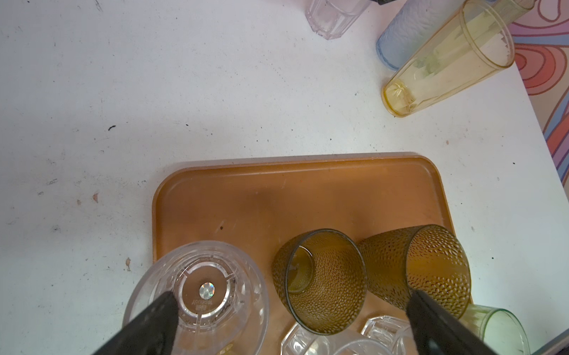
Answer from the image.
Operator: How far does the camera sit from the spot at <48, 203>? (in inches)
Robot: about 8.4 inches
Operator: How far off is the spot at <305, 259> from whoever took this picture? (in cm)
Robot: about 26.6 centimeters
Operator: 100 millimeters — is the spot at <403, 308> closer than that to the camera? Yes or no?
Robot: no
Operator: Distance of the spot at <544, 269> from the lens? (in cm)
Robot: about 40.5 centimeters
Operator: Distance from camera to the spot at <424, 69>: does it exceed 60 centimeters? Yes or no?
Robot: no
